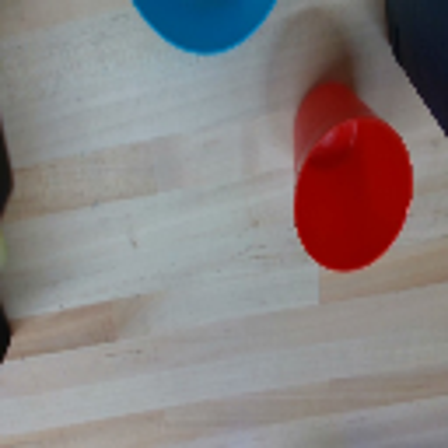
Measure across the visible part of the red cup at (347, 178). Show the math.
True size ≈ 8.3 cm
Edges: (299, 178), (411, 178)
Apparent size = 411 − 299 = 112 px
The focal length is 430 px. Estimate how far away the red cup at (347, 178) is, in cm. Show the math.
Depth = focal length × true size / apparent size = 430 × 8.3 / 112 = 31.9 cm
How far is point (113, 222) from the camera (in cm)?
37.9
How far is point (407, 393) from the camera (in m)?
0.451
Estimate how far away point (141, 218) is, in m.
0.378
